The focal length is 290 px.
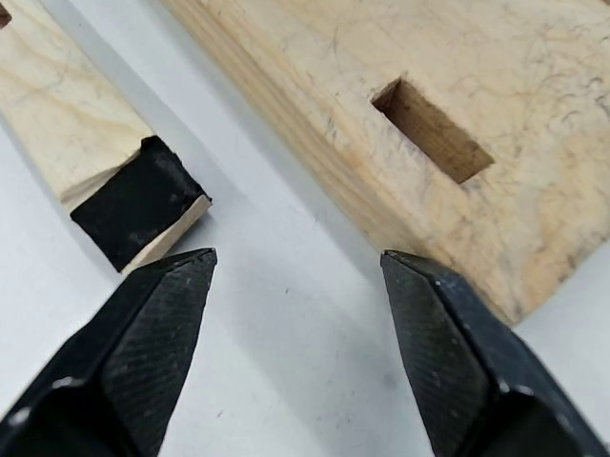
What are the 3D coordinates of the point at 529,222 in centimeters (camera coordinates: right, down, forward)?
(6.2, -0.6, 8.0)

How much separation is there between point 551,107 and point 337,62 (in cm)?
7.0

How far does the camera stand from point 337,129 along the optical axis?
0.09 meters

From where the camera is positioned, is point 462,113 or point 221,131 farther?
point 221,131

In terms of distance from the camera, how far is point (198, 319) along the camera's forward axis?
103mm

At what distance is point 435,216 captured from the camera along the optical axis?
3.14 inches

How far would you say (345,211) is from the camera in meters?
0.11

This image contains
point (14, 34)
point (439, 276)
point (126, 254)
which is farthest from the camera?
point (14, 34)

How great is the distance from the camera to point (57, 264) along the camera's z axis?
107 mm

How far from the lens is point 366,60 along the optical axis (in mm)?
98

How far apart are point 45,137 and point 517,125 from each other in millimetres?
157

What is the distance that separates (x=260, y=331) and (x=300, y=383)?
2.1 cm

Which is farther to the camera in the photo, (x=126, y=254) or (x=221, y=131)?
(x=221, y=131)

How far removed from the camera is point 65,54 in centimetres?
11.3

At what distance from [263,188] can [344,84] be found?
47mm

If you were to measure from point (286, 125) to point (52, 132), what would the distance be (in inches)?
3.23

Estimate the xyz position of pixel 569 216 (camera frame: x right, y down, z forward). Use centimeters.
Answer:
(7.4, -0.8, 8.0)

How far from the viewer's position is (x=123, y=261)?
3.50 inches

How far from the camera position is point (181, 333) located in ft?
0.28

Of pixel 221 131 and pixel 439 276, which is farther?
pixel 221 131

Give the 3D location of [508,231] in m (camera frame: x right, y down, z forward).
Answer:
(0.055, -0.003, 0.079)

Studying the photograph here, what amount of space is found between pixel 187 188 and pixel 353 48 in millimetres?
74

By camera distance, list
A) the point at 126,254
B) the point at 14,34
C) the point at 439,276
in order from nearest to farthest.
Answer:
1. the point at 439,276
2. the point at 126,254
3. the point at 14,34
